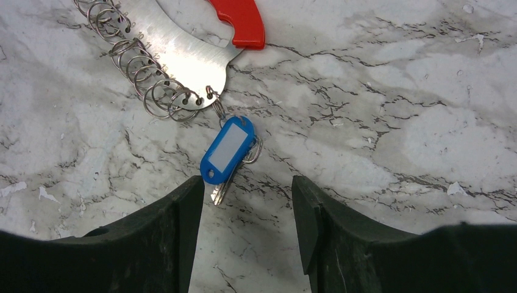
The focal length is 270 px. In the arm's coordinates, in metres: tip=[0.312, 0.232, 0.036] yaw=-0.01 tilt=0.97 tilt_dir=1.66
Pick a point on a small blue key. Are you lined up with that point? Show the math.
Small blue key: at (230, 146)
Spot straight below the gripper: (254, 179)
Offset right in the picture ≈ -0.013 m
Offset up in the picture ≈ 0.021 m
Picture right, in the arm's axes = (cos(yaw), sin(yaw)) = (cos(-0.01), sin(-0.01)) = (1.000, -0.010)
Picture up, in the arm's axes = (-sin(yaw), cos(yaw)) = (0.010, 1.000)
Move = offset right × picture right + offset up × picture up = -0.013 × (1.000, -0.010) + 0.021 × (0.010, 1.000) = (-0.013, 0.021) m
New position = tip + move = (0.312, 0.232) + (-0.013, 0.021) = (0.299, 0.253) m
Length of the move = √((-0.013)² + 0.021²) = 0.025 m
Lined up (within 0.02 m)? 0.025 ≥ 0.02, so no
